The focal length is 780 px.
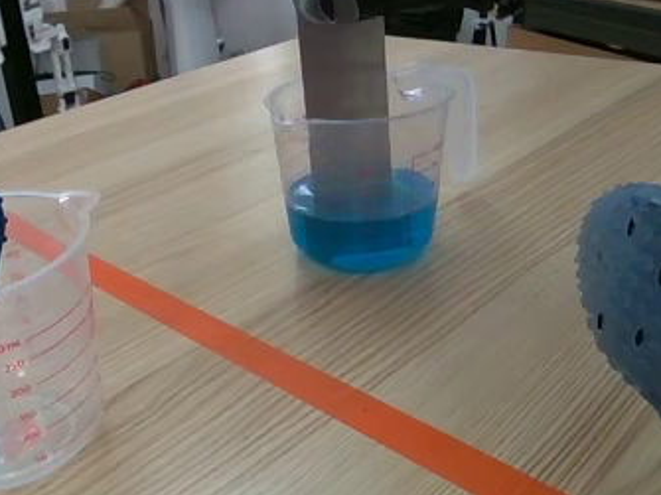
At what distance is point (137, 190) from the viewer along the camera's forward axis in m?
0.524

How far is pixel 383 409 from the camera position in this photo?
12.27 inches

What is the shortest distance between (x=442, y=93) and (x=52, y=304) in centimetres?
23.8

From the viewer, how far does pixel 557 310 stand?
0.374 meters

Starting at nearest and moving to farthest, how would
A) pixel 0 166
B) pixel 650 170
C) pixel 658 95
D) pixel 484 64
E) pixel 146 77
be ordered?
pixel 650 170 < pixel 0 166 < pixel 658 95 < pixel 484 64 < pixel 146 77

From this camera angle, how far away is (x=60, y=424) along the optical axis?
27.3 centimetres

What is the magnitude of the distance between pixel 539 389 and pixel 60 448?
18.7 cm

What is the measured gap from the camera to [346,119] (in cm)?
38.0

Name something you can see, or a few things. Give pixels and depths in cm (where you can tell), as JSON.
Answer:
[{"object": "plate", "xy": [344, 93], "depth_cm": 37.3}, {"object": "measuring cup", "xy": [24, 353], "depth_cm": 24.4}, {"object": "beaker", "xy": [423, 125]}]

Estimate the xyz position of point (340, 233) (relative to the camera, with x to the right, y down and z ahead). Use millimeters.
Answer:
(4, -7, 398)

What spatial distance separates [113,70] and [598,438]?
2.628m

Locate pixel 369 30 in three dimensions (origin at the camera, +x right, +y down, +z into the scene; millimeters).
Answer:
(18, -101, 364)

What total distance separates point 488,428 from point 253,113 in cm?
43.2

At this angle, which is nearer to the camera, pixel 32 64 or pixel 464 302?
pixel 464 302

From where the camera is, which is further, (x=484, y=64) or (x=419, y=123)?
(x=484, y=64)

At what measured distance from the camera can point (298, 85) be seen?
405 millimetres

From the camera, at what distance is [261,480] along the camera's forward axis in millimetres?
277

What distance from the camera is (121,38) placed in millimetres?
2659
